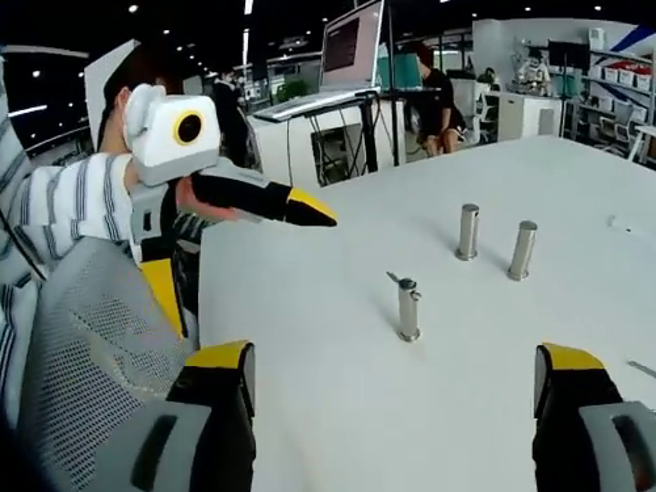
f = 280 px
**Question:** which of pixel 230,230 and pixel 294,59 does the camera see from farther away
**Answer:** Pixel 294,59

**Question:** What's farther from the viewpoint: pixel 564,33 or pixel 614,189?
**Answer:** Pixel 564,33

**Question:** Estimate, in the real 3D scene, the distance from pixel 438,425 to pixel 614,189.
**Answer:** ~615 millimeters

**Question:** Measure pixel 564,33 to pixel 387,152, straight line.
**Answer:** ~4747 millimeters

